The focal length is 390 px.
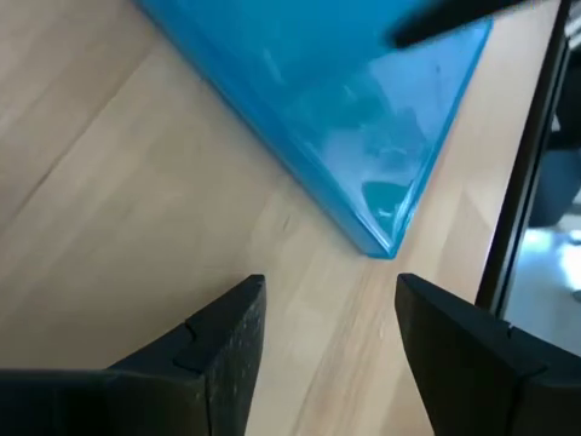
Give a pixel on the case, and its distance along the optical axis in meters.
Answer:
(384, 236), 0.139 meters

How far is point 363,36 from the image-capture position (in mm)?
139

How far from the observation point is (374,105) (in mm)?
142

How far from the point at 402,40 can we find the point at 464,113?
0.420 ft

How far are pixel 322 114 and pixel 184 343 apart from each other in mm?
85

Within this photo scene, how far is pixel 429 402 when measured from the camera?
85mm

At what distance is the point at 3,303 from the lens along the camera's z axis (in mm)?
72

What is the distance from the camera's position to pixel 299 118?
0.119 m

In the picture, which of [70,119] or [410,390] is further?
[410,390]

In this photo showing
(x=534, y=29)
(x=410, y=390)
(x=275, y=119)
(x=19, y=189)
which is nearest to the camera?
(x=19, y=189)

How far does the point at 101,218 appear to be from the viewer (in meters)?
0.085

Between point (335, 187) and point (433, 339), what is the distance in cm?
5.9

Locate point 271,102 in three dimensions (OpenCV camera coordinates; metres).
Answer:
(-0.005, -0.033, 0.112)

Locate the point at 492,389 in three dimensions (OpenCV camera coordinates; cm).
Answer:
(3.2, 2.7, 6.2)

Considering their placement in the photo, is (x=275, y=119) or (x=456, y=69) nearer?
(x=275, y=119)

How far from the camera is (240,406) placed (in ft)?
0.257

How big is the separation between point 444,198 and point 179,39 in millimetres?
135

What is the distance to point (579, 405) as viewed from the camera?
0.045 metres
